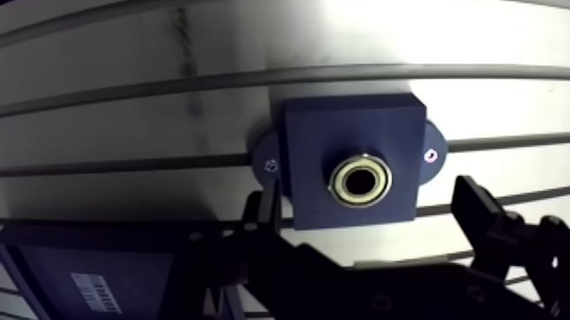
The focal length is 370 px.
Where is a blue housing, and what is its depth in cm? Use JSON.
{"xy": [322, 134], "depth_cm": 18.8}
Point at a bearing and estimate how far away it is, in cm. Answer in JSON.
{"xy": [360, 179], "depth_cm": 19.6}
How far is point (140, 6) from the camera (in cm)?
18.2
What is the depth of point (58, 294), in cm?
26.8
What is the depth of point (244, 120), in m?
0.209
